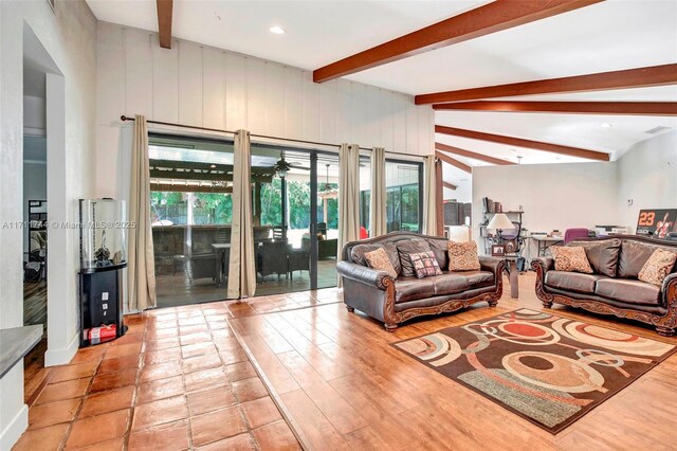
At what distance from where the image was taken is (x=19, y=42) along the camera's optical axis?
6.44 feet

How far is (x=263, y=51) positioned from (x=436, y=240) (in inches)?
147

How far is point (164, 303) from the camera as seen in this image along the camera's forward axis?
455 centimetres

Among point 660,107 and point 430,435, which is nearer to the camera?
point 430,435

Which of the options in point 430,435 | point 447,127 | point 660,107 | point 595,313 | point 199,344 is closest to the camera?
point 430,435

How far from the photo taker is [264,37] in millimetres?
4289

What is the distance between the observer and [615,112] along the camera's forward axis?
18.2 feet

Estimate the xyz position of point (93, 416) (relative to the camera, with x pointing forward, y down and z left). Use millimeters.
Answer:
(2129, 1220, 1564)

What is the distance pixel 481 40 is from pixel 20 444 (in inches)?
211

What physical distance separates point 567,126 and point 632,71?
267 cm

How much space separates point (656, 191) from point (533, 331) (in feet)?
18.9

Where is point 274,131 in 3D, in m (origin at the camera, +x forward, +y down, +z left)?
(5.10, -1.43, 0.98)

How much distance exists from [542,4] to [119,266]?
4714 mm

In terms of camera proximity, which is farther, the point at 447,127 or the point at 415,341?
the point at 447,127

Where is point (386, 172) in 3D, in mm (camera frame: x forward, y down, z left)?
(6383, -1023, -922)

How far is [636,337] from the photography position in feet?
11.3

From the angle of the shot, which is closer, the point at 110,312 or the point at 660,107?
the point at 110,312

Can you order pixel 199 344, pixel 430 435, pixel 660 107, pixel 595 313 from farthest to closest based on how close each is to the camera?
pixel 660 107, pixel 595 313, pixel 199 344, pixel 430 435

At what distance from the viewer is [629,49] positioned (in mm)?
3846

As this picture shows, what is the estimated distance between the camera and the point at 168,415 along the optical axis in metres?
2.13

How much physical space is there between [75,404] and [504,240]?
8.08 m

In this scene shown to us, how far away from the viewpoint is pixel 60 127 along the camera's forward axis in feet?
9.34

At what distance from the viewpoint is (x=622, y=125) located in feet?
21.4
